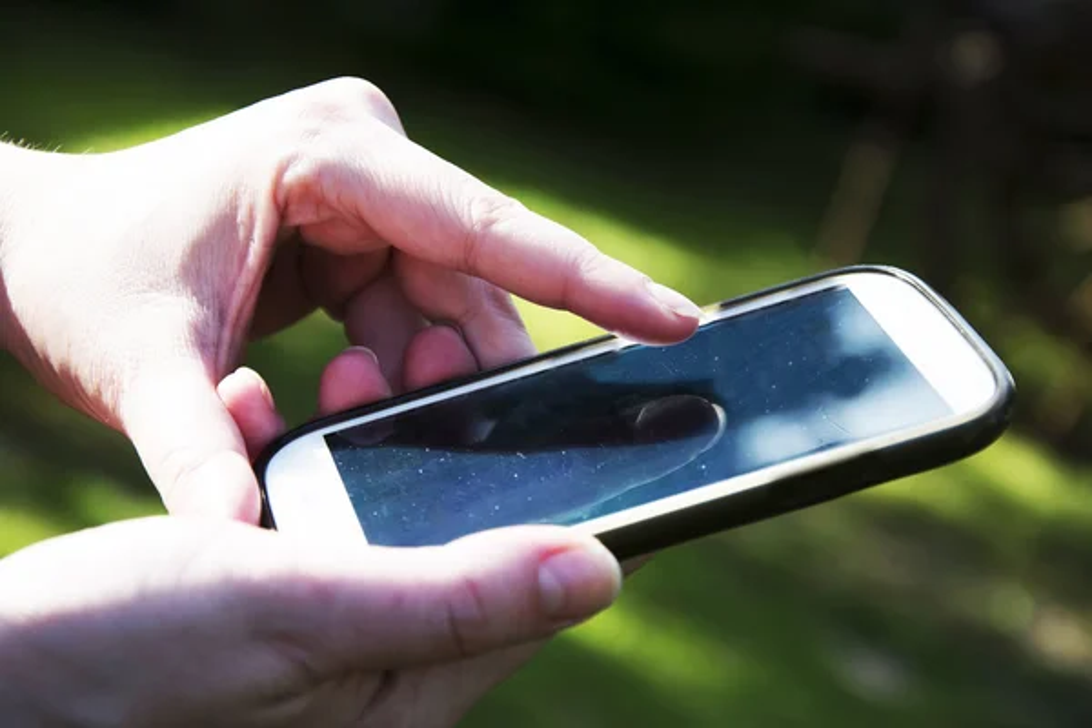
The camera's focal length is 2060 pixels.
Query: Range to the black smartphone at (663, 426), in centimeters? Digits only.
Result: 37.3
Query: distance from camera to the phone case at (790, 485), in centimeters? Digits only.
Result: 34.9
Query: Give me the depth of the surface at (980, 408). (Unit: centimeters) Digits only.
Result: 35.3
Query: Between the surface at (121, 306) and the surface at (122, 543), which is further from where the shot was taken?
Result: surface at (121, 306)
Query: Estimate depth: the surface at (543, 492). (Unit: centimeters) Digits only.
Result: 36.2
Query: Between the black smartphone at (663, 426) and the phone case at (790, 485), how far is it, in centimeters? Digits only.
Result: 3.3
